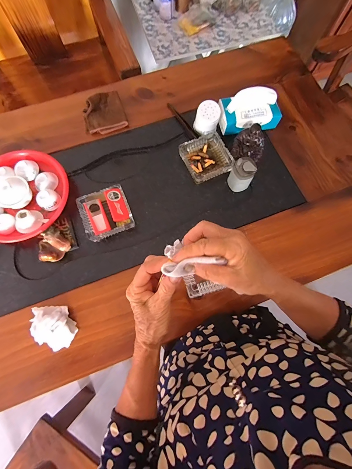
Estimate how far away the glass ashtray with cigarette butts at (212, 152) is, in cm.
63.1
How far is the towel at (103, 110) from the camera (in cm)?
66.6
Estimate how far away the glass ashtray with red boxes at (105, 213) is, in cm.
58.2
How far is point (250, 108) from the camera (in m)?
0.594
